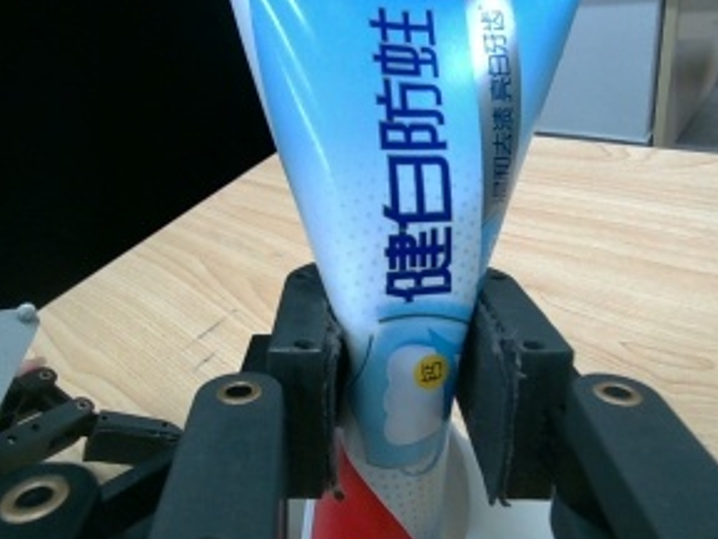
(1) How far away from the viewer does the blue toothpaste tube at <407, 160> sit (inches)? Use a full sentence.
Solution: From where the picture was taken, the blue toothpaste tube at <407, 160> is about 3.2 in away.
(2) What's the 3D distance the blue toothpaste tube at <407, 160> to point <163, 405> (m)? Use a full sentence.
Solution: The direct distance between the blue toothpaste tube at <407, 160> and point <163, 405> works out to 0.248 m.
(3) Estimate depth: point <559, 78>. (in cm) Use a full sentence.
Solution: The camera sees point <559, 78> at a depth of 141.2 cm.
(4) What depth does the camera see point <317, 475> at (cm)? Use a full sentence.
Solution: Relative to the camera, point <317, 475> sits at a depth of 8.0 cm.
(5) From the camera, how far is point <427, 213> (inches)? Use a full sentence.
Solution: Along the camera's viewing axis, point <427, 213> is 3.2 in out.
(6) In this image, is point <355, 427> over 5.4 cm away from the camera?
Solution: yes
